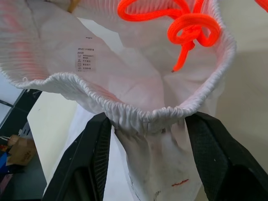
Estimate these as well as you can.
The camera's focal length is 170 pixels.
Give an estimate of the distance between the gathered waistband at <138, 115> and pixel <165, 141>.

Approx. 31 mm

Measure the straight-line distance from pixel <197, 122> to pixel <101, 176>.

Approx. 50 mm

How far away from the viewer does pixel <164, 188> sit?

Approx. 100 mm

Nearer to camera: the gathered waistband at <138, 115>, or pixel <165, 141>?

The gathered waistband at <138, 115>

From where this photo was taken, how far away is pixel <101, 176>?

Approx. 69 mm

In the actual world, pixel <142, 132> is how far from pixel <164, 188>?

Approx. 45 mm

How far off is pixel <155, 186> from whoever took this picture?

Approx. 97 mm

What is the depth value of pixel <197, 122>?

Approx. 79 mm

